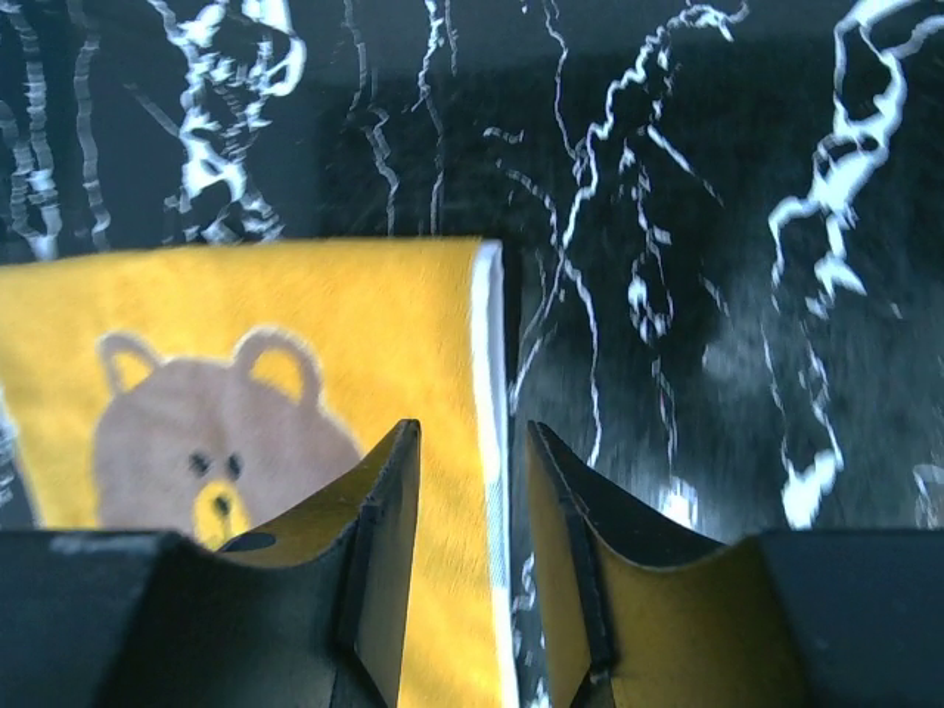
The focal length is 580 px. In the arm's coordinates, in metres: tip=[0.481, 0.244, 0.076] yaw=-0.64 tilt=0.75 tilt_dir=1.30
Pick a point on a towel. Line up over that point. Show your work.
Towel: pixel (195, 387)
Where the gripper would land: (527, 385)
Gap right in the picture ≈ -0.138 m
Gap up in the picture ≈ -0.007 m
Picture right, in the arm's axes = (cos(yaw), sin(yaw)) = (cos(-0.64), sin(-0.64)) = (0.802, -0.597)
Picture up, in the arm's axes = (-sin(yaw), cos(yaw)) = (0.597, 0.802)
Move = gap right × picture right + gap up × picture up = -0.138 × (0.802, -0.597) + (-0.007) × (0.597, 0.802) = (-0.115, 0.077) m
Target = tip + move = (0.481, 0.244) + (-0.115, 0.077) = (0.366, 0.321) m
Distance to move = √((-0.115)² + 0.077²) = 0.138 m
Lined up to begin with (within 0.02 m)? 0.138 ≥ 0.02, so no
